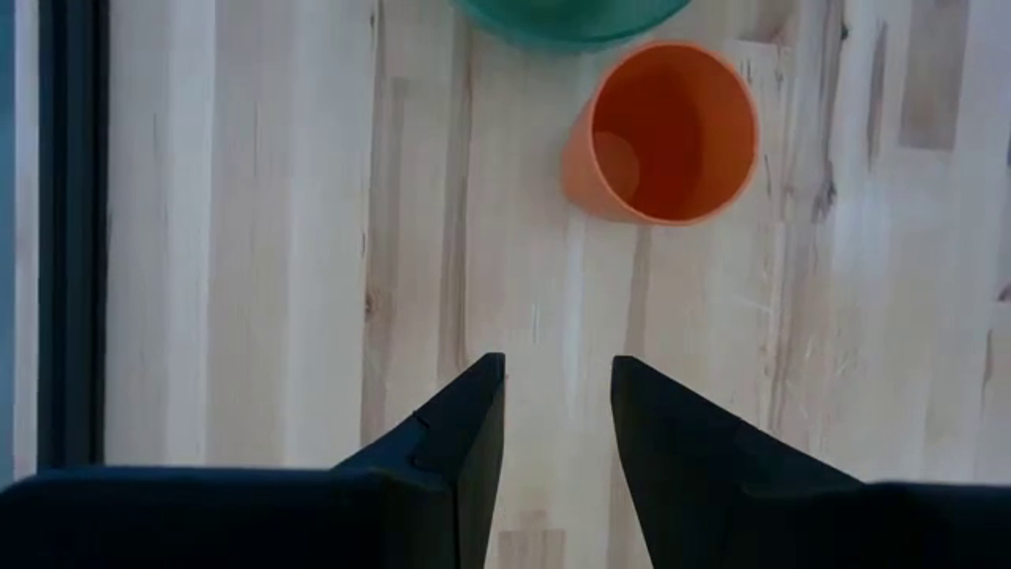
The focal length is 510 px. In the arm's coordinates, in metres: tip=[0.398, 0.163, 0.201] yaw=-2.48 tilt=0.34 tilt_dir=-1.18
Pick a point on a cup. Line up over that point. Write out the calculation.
Cup: at (664, 133)
Where the gripper would land: (496, 313)
Offset right in the picture ~ 0.092 m
Offset up in the picture ~ 0.102 m
Picture right, in the arm's axes = (cos(yaw), sin(yaw)) = (cos(-2.48), sin(-2.48)) = (-0.789, -0.614)
Picture up, in the arm's axes = (-sin(yaw), cos(yaw)) = (0.614, -0.789)
Move = offset right * picture right + offset up * picture up = 0.092 * (-0.789, -0.614) + 0.102 * (0.614, -0.789) = (-0.010, -0.137) m
Goal = tip + move = (0.398, 0.163) + (-0.010, -0.137) = (0.388, 0.026) m
Length of the move = sqrt((-0.010)**2 + (-0.137)**2) = 0.137 m
Lined up before the move (within 0.02 m)? 0.137 >= 0.02, so no
